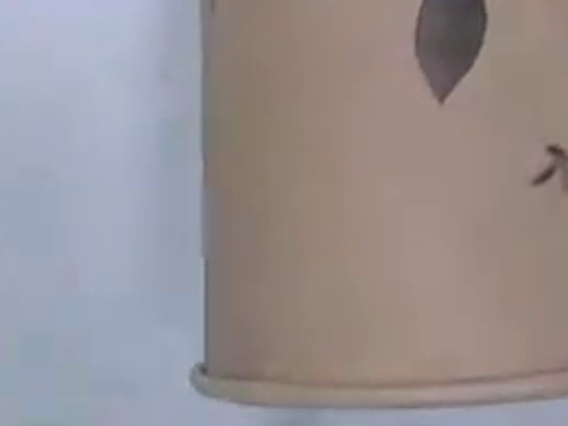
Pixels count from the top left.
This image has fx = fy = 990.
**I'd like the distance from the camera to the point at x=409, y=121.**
Around 12.6 cm

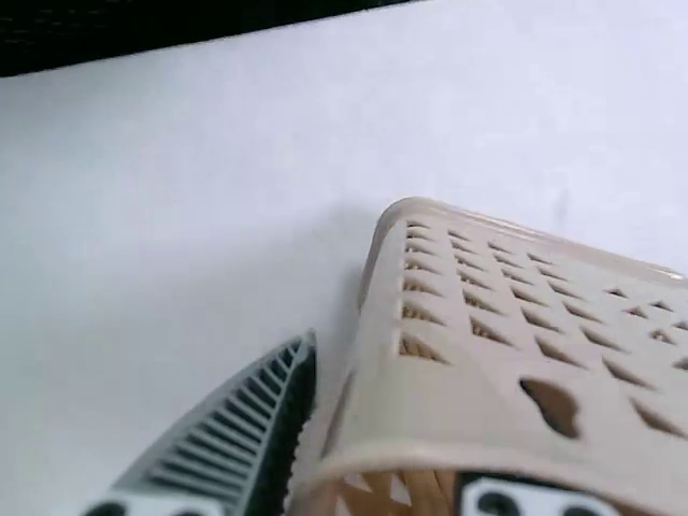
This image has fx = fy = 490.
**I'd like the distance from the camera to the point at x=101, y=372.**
Around 21.2 cm

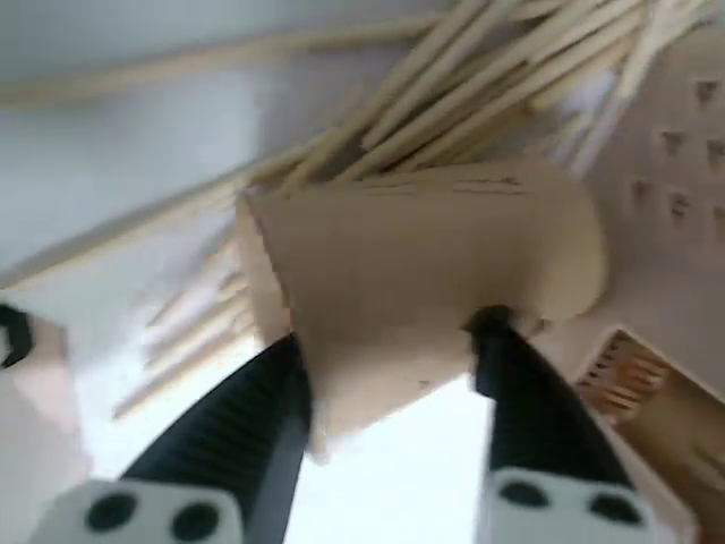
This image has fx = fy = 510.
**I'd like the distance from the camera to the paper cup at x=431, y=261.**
Around 12.7 cm

